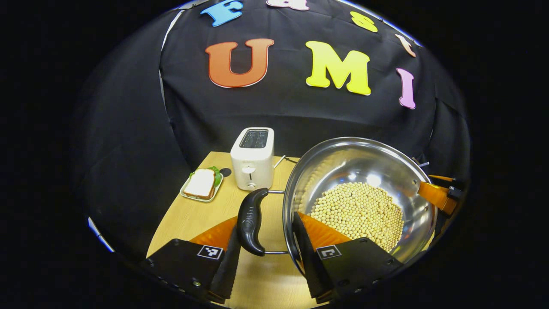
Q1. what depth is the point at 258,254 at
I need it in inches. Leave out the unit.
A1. 3.5

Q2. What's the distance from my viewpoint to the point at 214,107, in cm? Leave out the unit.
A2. 54.5

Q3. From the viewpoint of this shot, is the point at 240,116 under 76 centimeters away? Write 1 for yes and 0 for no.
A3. 1

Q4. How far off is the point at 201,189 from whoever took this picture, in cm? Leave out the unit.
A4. 37.3

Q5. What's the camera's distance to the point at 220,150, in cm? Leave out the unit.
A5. 68.2

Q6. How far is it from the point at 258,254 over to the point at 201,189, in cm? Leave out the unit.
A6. 35.3

